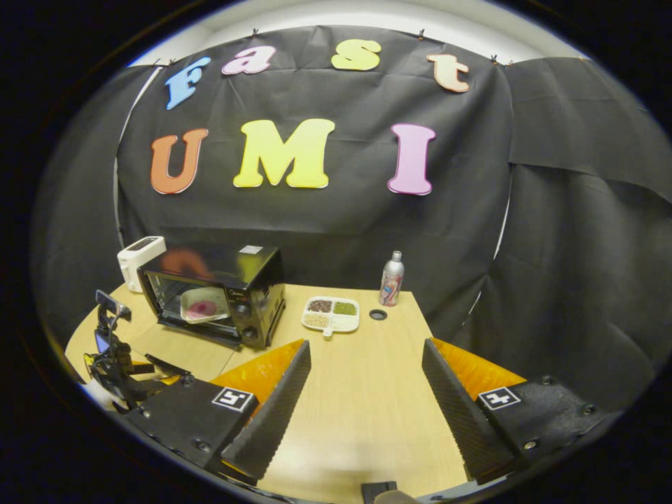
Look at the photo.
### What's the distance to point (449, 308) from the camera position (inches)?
33.5

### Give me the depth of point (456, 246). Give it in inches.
29.6

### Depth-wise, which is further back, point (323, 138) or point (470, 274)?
point (470, 274)

